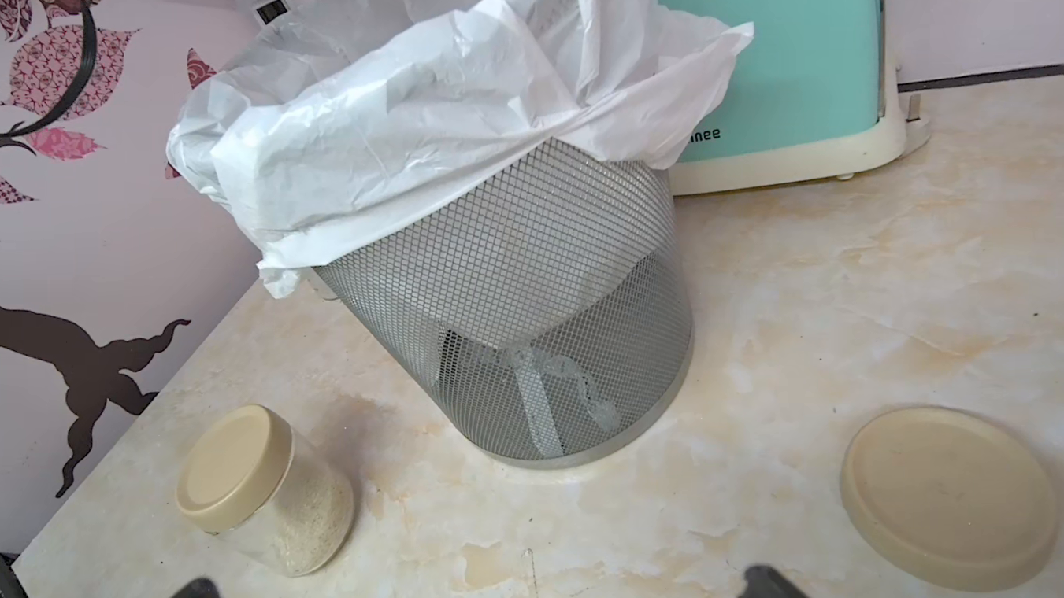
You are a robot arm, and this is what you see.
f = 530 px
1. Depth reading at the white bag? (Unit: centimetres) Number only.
17.9
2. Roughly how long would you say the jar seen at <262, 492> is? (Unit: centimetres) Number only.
13.0
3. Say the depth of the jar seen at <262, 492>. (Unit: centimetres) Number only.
35.9
